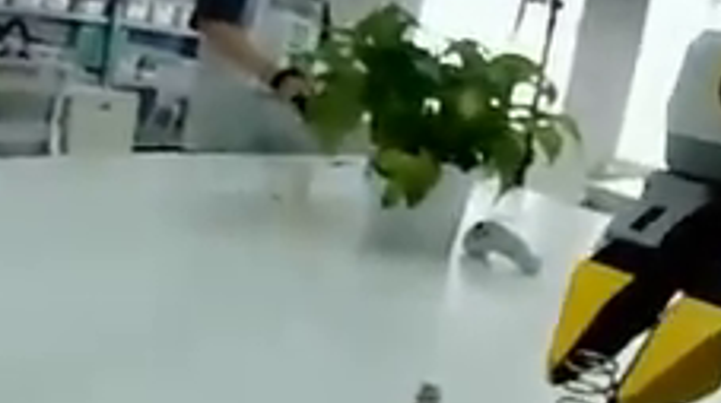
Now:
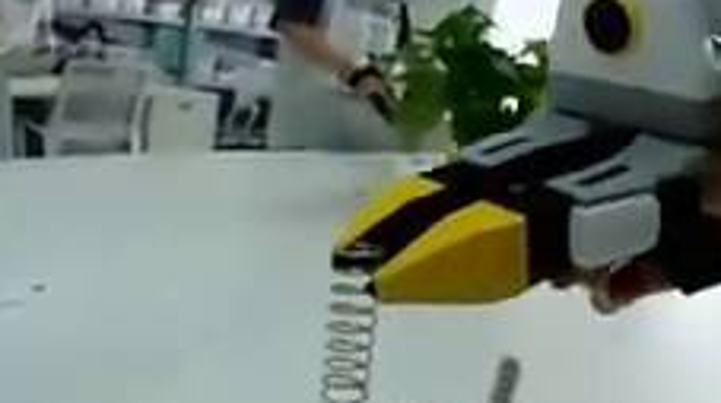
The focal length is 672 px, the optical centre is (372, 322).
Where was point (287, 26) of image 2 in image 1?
[209, 26]
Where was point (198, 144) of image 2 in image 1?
[117, 146]
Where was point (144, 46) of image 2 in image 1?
[67, 44]
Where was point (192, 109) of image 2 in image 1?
[111, 109]
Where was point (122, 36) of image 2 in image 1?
[45, 34]
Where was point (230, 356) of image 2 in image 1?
[132, 381]
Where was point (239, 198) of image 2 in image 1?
[152, 204]
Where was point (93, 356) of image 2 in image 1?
out of view
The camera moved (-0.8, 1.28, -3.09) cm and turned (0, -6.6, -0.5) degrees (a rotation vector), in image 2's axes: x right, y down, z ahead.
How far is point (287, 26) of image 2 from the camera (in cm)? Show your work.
Match in image 1: (209, 26)
Lens distortion: too large to triangulate
Estimated depth ≈ 156.0 cm
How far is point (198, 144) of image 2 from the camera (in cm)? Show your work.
Match in image 1: (117, 146)
Lens distortion: too large to triangulate
Estimated depth ≈ 323.1 cm
